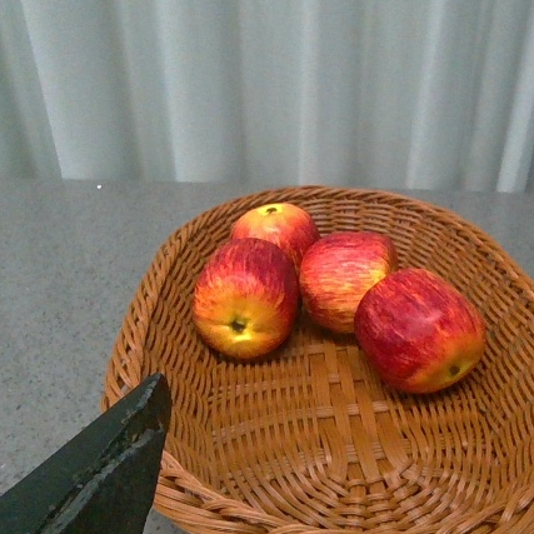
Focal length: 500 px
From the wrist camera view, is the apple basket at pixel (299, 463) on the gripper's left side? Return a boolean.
true
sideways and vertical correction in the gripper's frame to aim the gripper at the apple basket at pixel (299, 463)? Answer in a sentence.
To line the gripper up with the apple basket at pixel (299, 463) in its own frame, it should move 2.2 centimetres left and 13.8 centimetres down.
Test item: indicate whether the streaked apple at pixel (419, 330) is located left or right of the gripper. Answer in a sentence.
For alignment with the streaked apple at pixel (419, 330), the direction of travel is right.
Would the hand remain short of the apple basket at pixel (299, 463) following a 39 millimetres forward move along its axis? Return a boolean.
true
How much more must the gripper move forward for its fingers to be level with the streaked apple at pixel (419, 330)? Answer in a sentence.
The gripper's remaining advance to be level with the streaked apple at pixel (419, 330) is 13.7 centimetres.
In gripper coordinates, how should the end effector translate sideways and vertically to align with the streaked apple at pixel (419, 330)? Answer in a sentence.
To line the gripper up with the streaked apple at pixel (419, 330) in its own frame, it should move 4.1 centimetres right and 8.8 centimetres down.
